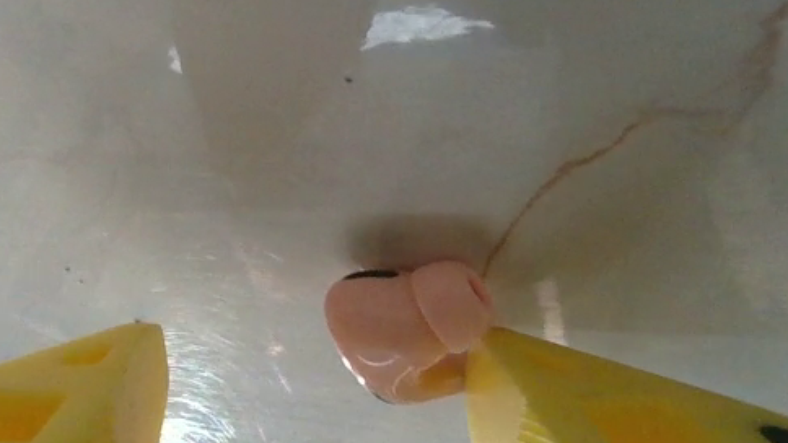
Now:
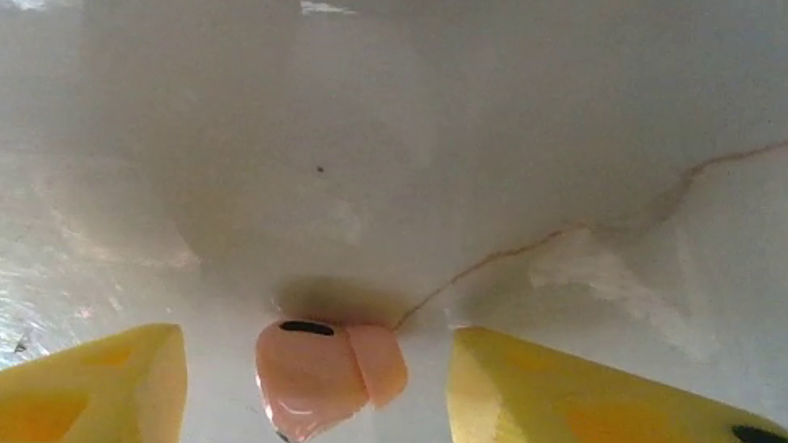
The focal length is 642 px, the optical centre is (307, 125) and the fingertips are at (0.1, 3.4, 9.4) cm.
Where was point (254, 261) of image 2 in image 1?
[315, 206]
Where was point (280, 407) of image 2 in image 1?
[358, 360]
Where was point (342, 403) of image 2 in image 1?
[418, 350]
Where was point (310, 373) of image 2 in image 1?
[380, 321]
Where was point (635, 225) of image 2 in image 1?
[725, 105]
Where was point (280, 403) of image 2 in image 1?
[357, 355]
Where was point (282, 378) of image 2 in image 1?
[354, 329]
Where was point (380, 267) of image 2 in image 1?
[445, 193]
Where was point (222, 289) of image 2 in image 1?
[289, 240]
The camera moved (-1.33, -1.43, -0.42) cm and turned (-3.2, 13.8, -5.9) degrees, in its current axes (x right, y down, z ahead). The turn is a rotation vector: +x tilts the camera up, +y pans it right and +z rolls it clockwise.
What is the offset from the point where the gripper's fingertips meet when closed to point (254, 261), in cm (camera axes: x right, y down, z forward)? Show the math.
Match in image 1: (315, 206)
Lens distortion: small
With the camera's turn undone = (315, 206) rotated by (3.2, -13.8, 5.9) degrees = (152, 164)
Disparity in x = 152 - 254 = -102 px
Pixels from centre = 152 - 307 = -155 px
Depth = (focal length * move right - pixels from centre * move ahead) / disparity = (642 * (-1.33) - (-155) * (-0.42)) / (-102) = (-853.86 - 65.1) / (-102) = -918.96 / (-102) = 9.0 cm
Right of the camera = (x - centre x) * depth / focal length = (254 - 307) * 9.0 / 642 = -0.7 cm
Down from the camera = (y - centre y) * depth / focal length = (261 - 125) * 9.0 / 642 = 1.9 cm
From the fingertips = (right, down, depth) - fingertips = (-0.7, 1.9, 9.0) - (0.1, 3.4, 9.4) = (-0.8, -1.5, -0.4) cm
Between the fingers? maybe
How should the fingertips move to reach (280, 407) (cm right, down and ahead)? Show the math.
Match in image 1: (358, 360)
Lens distortion: small
With the camera's turn undone = (358, 360) rotated by (3.2, -13.8, 5.9) degrees = (180, 319)
Disparity in x = 180 - 280 = -100 px
Pixels from centre = 180 - 307 = -127 px
Depth = (focal length * move right - pixels from centre * move ahead) / disparity = (642 * (-1.33) - (-127) * (-0.42)) / (-100) = (-853.86 - 53.34) / (-100) = -907.2 / (-100) = 9.1 cm
Right of the camera = (x - centre x) * depth / focal length = (280 - 307) * 9.1 / 642 = -0.4 cm
Down from the camera = (y - centre y) * depth / focal length = (407 - 125) * 9.1 / 642 = 4.0 cm
From the fingertips = (right, down, depth) - fingertips = (-0.4, 4.0, 9.1) - (0.1, 3.4, 9.4) = (-0.5, 0.6, -0.3) cm
Between the fingers? yes
